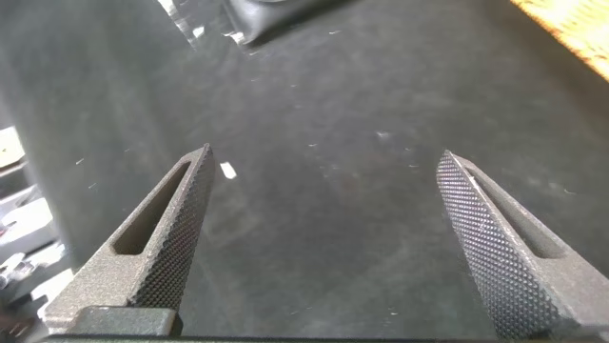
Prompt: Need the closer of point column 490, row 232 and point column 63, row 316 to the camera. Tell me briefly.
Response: The closer one is point column 63, row 316.

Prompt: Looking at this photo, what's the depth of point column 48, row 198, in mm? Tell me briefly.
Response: About 327 mm from the camera.

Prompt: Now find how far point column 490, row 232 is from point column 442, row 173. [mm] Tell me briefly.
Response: My estimate is 36 mm.

